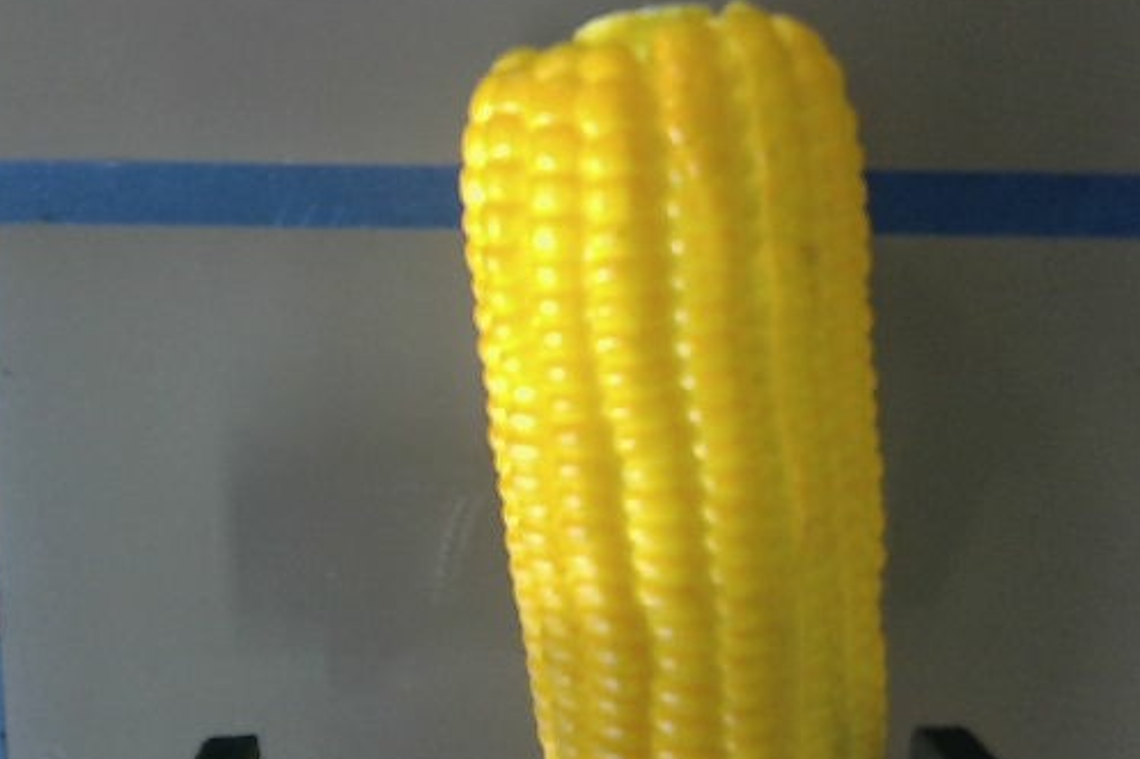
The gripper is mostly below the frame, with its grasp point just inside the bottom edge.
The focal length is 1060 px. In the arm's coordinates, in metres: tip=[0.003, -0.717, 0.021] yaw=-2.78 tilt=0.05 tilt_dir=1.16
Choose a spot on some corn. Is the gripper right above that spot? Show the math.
Corn: pixel (664, 193)
Where the gripper would land: (576, 755)
Offset right in the picture ≈ 0.008 m
Offset up in the picture ≈ 0.083 m
Picture right, in the arm's axes = (cos(yaw), sin(yaw)) = (cos(-2.78), sin(-2.78)) = (-0.935, -0.354)
Picture up, in the arm's axes = (-sin(yaw), cos(yaw)) = (0.354, -0.935)
Move = offset right * picture right + offset up * picture up = 0.008 * (-0.935, -0.354) + 0.083 * (0.354, -0.935) = (0.022, -0.080) m
New position = tip + move = (0.003, -0.717) + (0.022, -0.080) = (0.025, -0.797) m
Distance to move = sqrt(0.022^2 + (-0.080)^2) = 0.083 m
Lined up (within 0.02 m)? 0.083 >= 0.02, so no
